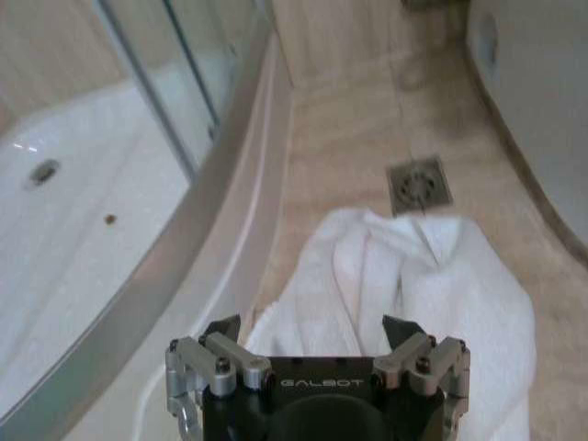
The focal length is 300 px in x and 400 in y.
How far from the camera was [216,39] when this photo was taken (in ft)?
1.60

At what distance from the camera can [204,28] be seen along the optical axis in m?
0.46

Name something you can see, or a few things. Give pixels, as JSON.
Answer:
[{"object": "towel", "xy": [431, 277]}, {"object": "floor drain", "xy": [417, 184]}]
